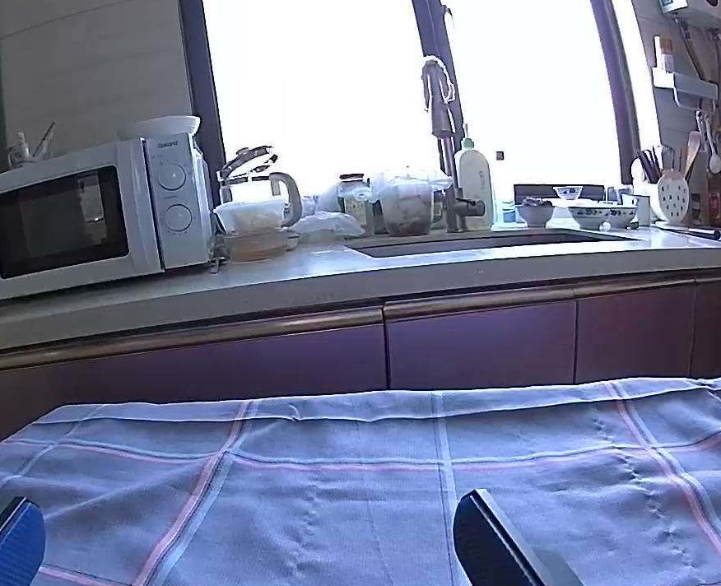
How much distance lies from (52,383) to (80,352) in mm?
70

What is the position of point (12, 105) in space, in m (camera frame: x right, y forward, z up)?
(-0.860, 1.026, 0.531)

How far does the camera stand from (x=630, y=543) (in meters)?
0.23

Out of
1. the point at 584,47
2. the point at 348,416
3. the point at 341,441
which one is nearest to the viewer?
the point at 341,441

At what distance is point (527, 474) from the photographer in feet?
1.05

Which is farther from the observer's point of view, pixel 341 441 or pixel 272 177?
pixel 272 177

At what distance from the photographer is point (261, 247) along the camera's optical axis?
99.3 centimetres

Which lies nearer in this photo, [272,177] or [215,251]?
[215,251]

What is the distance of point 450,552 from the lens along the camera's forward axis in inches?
9.82

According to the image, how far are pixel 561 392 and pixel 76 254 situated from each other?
0.80 metres

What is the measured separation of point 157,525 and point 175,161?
2.291 feet

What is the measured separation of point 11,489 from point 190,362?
0.39 metres

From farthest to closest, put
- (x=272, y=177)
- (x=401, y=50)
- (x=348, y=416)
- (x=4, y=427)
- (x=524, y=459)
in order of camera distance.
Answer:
(x=401, y=50)
(x=272, y=177)
(x=4, y=427)
(x=348, y=416)
(x=524, y=459)

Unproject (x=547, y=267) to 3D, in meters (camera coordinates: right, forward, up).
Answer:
(0.304, 0.777, 0.046)

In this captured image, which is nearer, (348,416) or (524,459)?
(524,459)

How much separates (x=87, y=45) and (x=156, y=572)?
1.29 meters

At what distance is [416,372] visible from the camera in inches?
29.43

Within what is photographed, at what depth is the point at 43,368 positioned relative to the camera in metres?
0.63

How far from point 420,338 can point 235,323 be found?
0.884 feet

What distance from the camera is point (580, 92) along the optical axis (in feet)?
5.01

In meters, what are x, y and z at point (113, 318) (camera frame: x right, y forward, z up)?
(-0.341, 0.645, -0.031)

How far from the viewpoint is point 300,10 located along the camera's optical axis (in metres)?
1.29

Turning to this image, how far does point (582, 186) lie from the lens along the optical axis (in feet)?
4.80
